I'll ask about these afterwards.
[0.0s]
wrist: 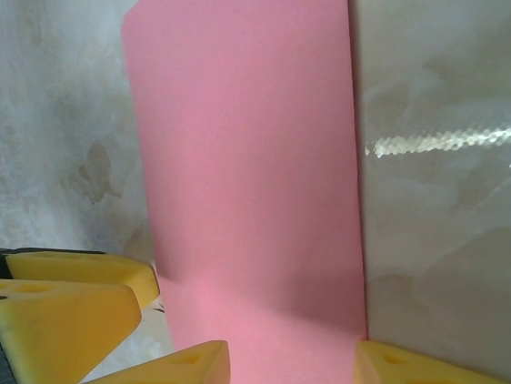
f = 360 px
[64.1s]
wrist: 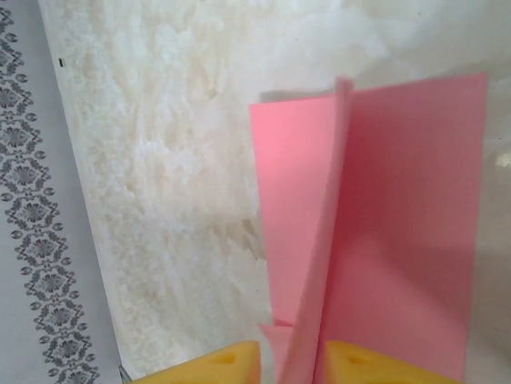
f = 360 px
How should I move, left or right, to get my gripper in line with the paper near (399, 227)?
right
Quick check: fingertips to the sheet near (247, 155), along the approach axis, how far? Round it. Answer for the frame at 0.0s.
about 3 cm
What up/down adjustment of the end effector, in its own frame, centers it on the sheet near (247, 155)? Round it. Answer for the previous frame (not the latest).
up: 5 cm
